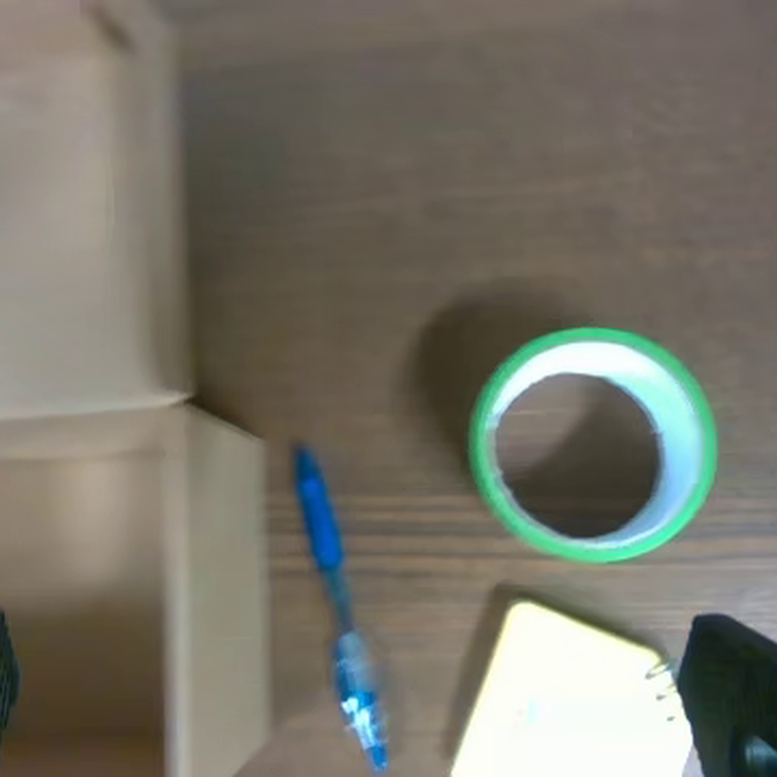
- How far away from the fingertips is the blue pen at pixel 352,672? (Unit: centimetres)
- 23.0 centimetres
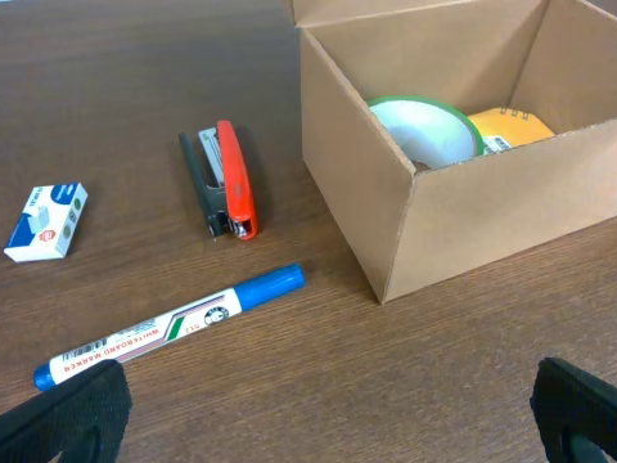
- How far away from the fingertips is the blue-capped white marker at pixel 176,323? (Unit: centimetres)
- 14.5 centimetres
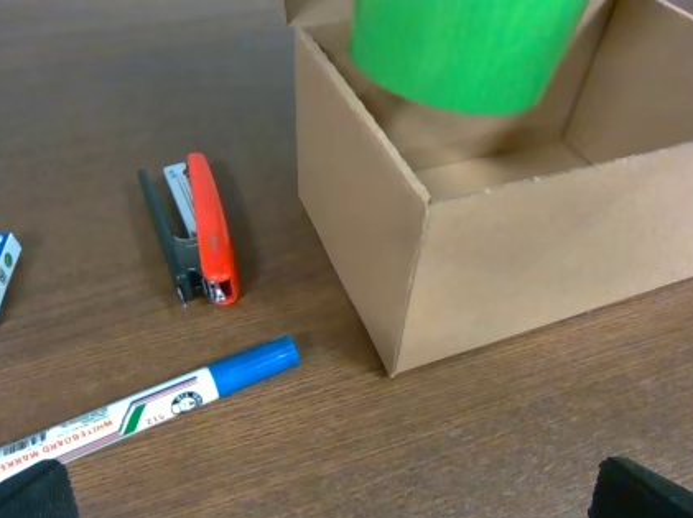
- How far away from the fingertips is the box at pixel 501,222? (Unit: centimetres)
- 11.5 centimetres
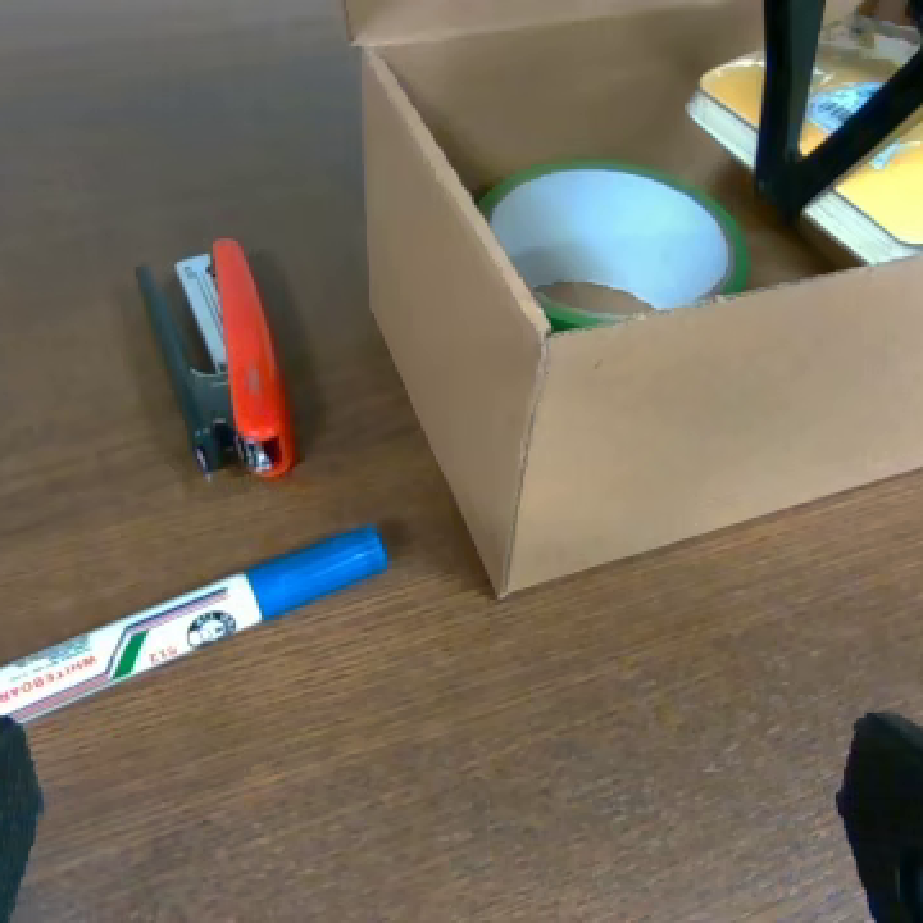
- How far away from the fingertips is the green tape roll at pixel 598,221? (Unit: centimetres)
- 22.5 centimetres
